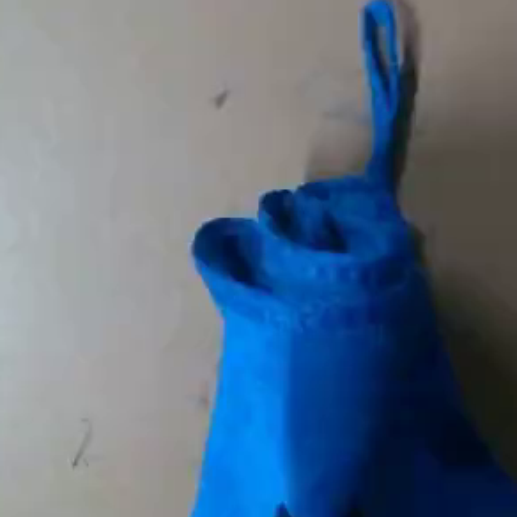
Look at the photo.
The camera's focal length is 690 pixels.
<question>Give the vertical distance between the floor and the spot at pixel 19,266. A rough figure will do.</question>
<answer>0 millimetres.</answer>
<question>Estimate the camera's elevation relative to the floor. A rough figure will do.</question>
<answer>194 millimetres.</answer>
